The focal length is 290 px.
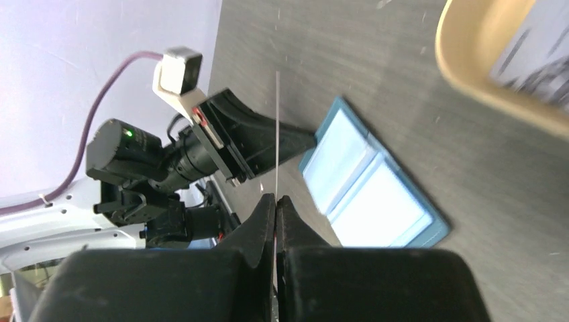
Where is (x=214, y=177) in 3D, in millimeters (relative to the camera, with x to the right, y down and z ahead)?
(-146, 28, 635)

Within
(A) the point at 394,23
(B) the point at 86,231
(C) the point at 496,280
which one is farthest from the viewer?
(B) the point at 86,231

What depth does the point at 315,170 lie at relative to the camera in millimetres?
310

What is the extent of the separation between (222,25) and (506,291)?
58.4cm

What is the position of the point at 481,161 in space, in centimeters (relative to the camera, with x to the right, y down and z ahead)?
(12.7, -0.2, 18.2)

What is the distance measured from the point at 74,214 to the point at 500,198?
42.8 centimetres

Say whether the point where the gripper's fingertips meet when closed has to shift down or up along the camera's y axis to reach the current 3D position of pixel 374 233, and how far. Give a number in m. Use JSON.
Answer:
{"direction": "down", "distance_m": 0.041}

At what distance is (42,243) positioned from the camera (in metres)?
0.41

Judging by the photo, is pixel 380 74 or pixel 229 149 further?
pixel 229 149

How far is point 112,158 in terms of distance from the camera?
0.29 meters

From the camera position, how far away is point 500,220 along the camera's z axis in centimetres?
17.3

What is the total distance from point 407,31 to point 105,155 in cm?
30.3

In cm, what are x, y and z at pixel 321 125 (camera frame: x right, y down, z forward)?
(4.3, -4.1, 30.9)

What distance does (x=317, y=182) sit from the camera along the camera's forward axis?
0.31 metres

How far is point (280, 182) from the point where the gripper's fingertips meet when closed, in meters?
0.24

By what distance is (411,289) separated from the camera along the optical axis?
0.03 m

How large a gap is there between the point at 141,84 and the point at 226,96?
425 mm

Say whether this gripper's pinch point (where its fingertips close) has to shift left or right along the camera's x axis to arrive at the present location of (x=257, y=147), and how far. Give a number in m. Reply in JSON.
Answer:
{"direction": "left", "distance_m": 0.023}

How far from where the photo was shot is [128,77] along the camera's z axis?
62.5 cm

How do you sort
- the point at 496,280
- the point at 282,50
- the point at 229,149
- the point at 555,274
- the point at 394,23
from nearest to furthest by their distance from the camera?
the point at 555,274 < the point at 496,280 < the point at 394,23 < the point at 229,149 < the point at 282,50

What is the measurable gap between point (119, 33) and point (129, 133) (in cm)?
39.4

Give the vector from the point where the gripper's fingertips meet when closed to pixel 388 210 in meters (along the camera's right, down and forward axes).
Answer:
(0.091, 0.019, 0.087)

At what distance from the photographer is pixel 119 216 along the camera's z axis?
371mm

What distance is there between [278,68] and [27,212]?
35.9 centimetres

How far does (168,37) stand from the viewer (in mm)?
617

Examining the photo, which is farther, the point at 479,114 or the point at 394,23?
the point at 394,23

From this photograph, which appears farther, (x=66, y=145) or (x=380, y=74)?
(x=66, y=145)
